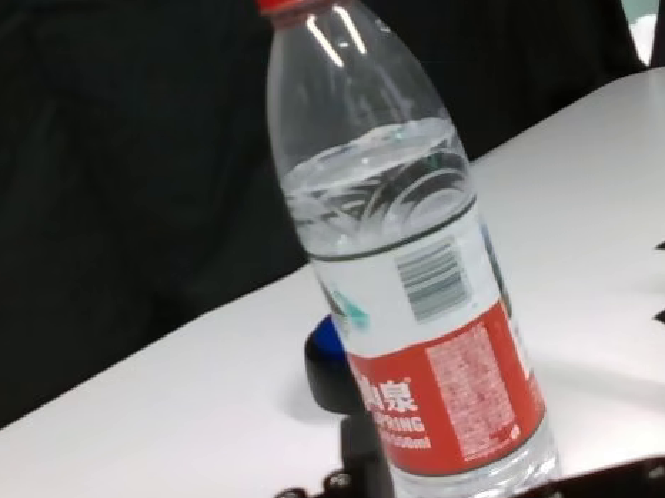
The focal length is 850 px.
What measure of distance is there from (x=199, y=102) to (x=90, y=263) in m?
0.142

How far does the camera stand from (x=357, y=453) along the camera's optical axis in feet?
0.587

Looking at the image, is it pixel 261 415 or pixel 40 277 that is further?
pixel 40 277

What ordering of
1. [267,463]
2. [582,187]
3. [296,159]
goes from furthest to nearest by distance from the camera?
[582,187], [267,463], [296,159]

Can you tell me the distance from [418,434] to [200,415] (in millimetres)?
231

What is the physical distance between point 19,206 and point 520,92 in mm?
492

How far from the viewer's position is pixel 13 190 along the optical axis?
1.898 ft

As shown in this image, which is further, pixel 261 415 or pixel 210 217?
pixel 210 217

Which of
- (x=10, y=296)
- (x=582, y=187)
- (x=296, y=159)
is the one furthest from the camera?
(x=582, y=187)

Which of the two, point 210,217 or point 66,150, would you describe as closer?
point 66,150

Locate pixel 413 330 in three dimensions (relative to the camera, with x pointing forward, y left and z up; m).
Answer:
(0.287, -0.027, -0.027)

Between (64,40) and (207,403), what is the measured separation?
26.7 centimetres

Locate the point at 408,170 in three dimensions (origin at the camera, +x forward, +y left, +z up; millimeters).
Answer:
(272, -24, 25)

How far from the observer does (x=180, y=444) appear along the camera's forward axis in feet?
1.585

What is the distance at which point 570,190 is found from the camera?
25.13 inches

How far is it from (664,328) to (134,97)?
1.276ft

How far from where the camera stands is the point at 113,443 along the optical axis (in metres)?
0.515

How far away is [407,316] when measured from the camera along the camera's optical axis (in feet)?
0.938

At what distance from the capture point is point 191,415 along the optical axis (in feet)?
1.676

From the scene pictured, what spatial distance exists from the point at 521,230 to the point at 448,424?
1.044 ft

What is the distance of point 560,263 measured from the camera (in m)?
0.524

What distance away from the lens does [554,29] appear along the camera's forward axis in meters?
0.874

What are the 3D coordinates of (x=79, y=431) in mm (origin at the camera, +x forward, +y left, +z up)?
(549, 160, -115)
